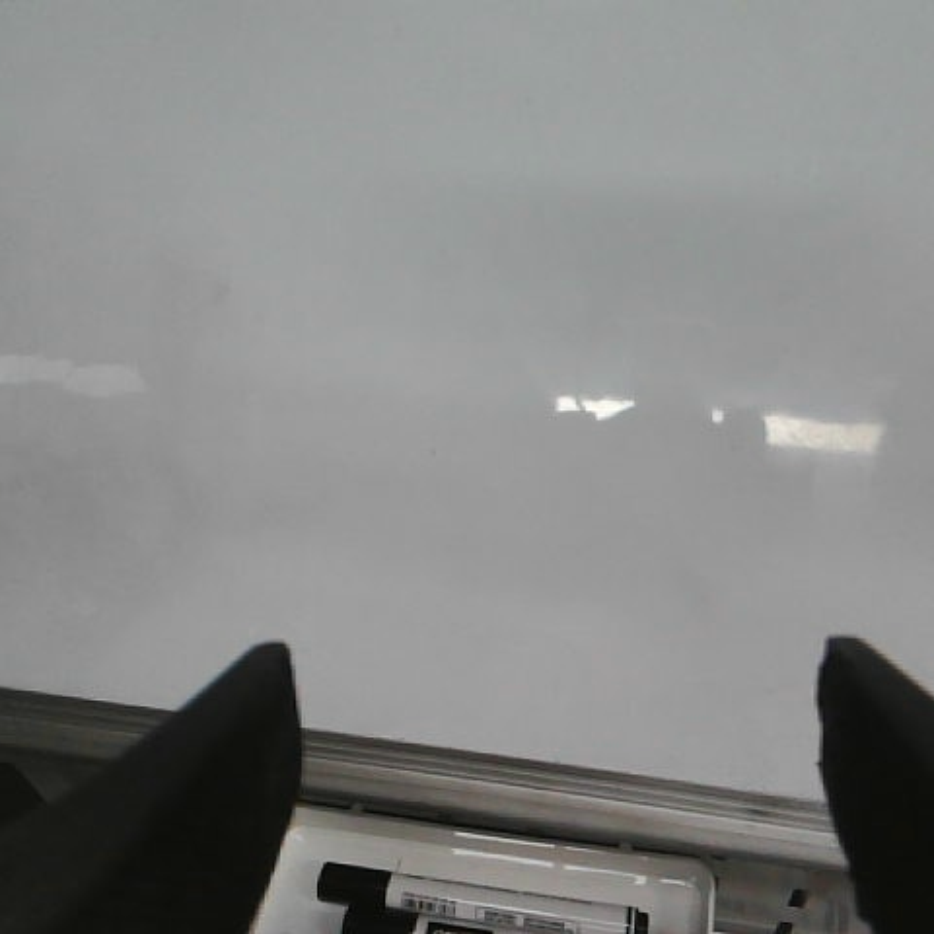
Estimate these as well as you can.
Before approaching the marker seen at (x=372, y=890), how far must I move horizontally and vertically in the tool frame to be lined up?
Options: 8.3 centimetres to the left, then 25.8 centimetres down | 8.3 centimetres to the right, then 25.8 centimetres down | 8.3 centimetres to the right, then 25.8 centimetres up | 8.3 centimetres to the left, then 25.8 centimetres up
8.3 centimetres to the left, then 25.8 centimetres down
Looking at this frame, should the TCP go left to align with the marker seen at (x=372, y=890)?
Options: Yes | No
Yes
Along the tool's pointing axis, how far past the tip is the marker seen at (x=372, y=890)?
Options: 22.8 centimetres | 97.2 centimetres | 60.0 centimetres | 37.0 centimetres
22.8 centimetres
